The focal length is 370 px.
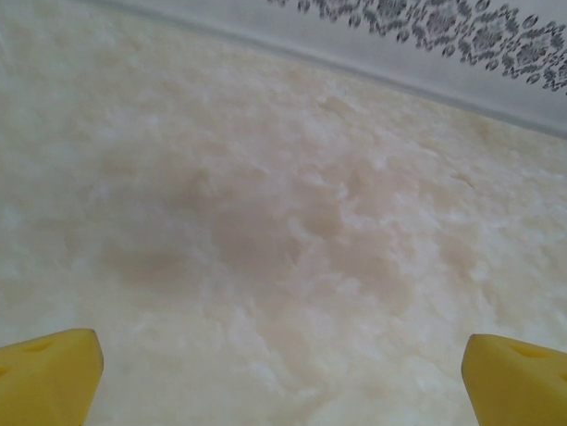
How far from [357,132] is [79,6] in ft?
1.028

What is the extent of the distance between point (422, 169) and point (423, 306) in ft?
0.491

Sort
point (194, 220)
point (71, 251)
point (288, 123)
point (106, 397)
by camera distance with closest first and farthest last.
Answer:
point (106, 397)
point (71, 251)
point (194, 220)
point (288, 123)

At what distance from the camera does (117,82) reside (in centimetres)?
33.1

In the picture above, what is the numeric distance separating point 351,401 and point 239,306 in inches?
3.92

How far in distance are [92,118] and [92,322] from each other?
0.569ft

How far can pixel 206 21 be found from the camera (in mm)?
413

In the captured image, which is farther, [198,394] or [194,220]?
[194,220]

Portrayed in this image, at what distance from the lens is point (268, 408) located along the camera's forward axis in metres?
0.230

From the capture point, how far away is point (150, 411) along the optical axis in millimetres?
212

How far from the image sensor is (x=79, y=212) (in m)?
0.262

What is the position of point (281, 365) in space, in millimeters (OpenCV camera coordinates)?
(-1, 103, 245)

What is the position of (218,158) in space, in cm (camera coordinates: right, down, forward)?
(-5.7, -4.7, 31.8)

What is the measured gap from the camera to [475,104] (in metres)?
0.477

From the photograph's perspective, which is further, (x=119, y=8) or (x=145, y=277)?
(x=119, y=8)

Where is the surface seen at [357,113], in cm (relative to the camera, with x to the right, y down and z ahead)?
(8.0, -10.8, 39.6)

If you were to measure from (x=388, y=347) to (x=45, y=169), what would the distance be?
291 millimetres

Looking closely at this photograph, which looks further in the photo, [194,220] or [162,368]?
[194,220]

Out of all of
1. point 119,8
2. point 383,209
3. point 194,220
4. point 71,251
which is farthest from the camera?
point 119,8

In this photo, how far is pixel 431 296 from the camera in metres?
0.304

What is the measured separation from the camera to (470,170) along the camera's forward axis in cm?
39.8

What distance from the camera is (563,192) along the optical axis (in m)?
0.423

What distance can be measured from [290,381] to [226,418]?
47 mm
